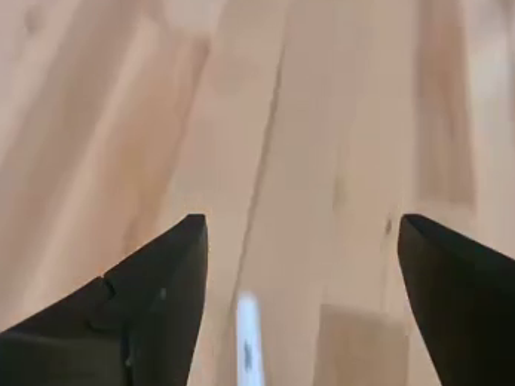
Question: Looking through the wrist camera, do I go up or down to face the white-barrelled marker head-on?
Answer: down

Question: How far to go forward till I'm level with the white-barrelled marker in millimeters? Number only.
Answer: 64

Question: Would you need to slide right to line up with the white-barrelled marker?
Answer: No

